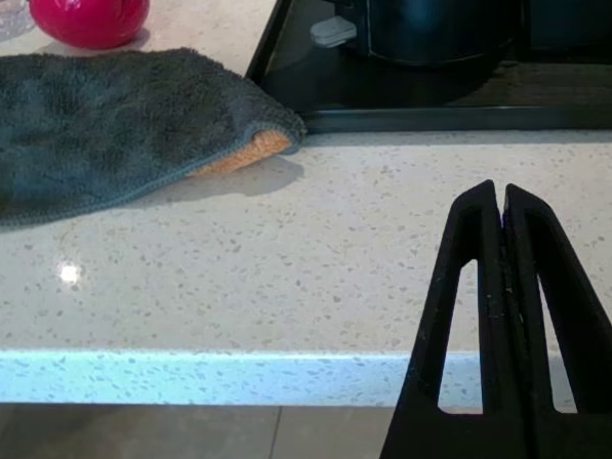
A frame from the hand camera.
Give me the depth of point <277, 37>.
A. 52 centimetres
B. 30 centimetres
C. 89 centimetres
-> A
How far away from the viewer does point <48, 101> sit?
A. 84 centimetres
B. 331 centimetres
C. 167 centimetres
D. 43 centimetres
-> D
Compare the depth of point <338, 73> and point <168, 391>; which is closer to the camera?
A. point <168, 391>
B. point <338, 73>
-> A
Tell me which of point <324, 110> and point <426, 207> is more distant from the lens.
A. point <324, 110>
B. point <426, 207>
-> A
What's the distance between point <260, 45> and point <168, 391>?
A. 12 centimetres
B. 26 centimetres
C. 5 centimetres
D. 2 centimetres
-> B
